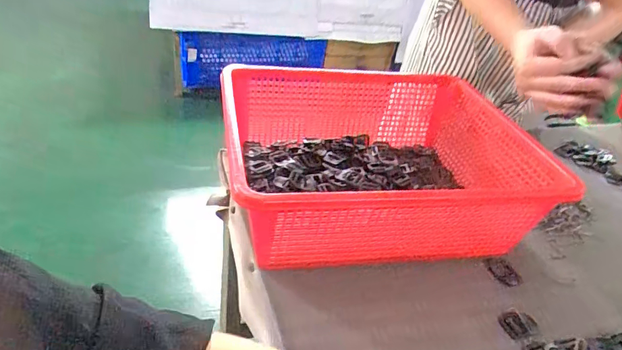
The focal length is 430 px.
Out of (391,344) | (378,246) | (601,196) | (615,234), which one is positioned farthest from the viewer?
(601,196)

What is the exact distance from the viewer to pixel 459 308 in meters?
0.479

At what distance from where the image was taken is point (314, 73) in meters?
0.668

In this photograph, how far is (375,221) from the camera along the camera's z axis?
0.446 meters

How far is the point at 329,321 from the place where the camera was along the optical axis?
449mm

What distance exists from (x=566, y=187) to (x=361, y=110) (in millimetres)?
343

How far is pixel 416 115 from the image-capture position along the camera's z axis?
74.6 cm

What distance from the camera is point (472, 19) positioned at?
801mm

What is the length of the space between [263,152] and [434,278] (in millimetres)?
304

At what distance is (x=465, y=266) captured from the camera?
1.728 feet

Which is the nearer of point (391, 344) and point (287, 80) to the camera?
point (391, 344)

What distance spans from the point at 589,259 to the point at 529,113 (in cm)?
44.3

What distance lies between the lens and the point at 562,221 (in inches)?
25.49

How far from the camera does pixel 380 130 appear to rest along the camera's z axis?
0.764 m

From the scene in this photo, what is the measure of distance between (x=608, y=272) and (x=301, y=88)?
0.494 metres

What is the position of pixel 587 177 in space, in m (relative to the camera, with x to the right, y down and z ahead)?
(0.486, 0.004, 0.766)

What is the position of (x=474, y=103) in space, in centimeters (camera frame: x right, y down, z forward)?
(26.5, -11.5, 70.2)

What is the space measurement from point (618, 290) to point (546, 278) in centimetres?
9.5

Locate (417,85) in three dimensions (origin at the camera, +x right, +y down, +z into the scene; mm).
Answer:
(178, -150, 725)

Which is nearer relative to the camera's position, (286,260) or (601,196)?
(286,260)

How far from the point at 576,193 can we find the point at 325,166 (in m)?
0.313

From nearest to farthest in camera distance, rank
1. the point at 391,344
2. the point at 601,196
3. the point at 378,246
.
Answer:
the point at 391,344 < the point at 378,246 < the point at 601,196

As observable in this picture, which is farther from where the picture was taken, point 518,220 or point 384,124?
point 384,124
